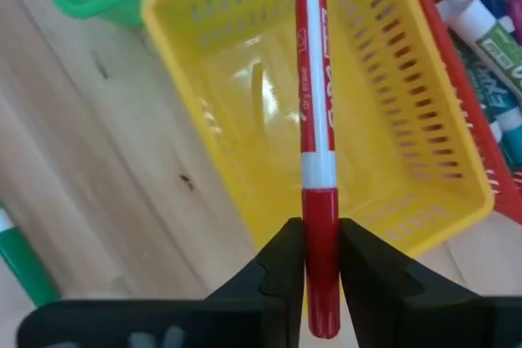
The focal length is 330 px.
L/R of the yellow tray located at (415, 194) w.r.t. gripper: right
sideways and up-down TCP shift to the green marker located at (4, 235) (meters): 0.156 left and 0.033 down
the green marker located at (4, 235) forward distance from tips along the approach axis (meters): 0.047
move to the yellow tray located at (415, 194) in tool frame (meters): 0.067 right, 0.027 down and 0.086 forward
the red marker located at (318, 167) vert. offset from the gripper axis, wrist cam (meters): 0.023 up
